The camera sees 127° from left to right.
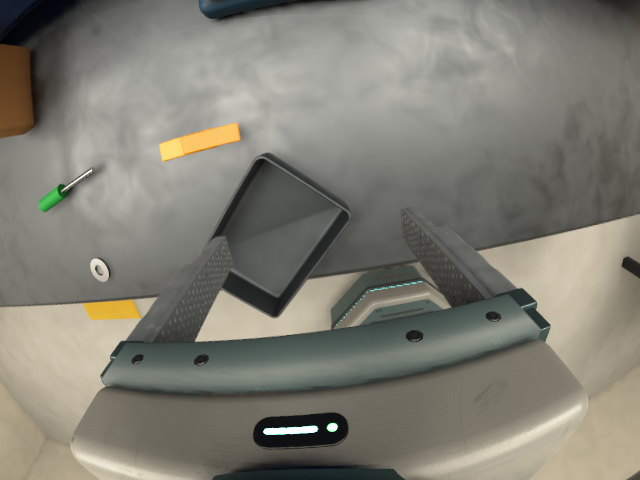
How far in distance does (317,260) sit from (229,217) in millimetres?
112

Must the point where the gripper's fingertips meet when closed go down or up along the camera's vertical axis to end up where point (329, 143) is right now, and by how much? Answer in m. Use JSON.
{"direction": "up", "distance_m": 0.100}

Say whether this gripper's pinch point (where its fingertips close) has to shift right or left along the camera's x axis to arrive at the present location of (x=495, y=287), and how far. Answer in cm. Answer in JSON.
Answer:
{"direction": "right", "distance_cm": 7.1}

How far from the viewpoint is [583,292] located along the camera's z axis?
1.38m

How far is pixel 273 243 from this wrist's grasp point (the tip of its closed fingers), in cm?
13.0

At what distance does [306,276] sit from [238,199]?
112 mm

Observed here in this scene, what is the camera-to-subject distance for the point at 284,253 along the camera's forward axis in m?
0.33

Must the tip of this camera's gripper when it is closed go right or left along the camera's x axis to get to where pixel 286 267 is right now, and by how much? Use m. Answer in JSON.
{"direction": "left", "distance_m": 0.036}

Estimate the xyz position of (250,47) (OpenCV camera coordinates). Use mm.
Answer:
(-74, -204, 252)

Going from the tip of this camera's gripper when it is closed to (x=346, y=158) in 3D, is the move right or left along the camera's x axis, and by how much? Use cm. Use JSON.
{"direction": "right", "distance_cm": 3.2}

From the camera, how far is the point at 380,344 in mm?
69

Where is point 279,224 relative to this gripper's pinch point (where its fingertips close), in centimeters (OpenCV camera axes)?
(-4.1, -1.5, 11.2)

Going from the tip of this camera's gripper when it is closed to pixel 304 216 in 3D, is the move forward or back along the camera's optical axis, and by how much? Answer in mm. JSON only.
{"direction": "forward", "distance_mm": 110}

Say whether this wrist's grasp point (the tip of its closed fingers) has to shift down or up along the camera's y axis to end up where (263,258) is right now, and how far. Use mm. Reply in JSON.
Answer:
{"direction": "down", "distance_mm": 24}

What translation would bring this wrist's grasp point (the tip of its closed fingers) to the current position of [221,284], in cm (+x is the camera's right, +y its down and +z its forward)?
(-6.2, 3.2, -2.5)

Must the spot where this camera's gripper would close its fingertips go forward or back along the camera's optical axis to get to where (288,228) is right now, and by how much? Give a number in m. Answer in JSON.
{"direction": "forward", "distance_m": 0.114}

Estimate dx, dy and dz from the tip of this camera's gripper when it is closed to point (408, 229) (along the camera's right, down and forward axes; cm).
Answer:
(6.4, -0.5, -1.9)

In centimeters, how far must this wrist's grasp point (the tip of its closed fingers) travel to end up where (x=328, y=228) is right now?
11.6

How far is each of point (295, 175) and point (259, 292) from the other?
0.15m

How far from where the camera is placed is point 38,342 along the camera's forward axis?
1.46 metres
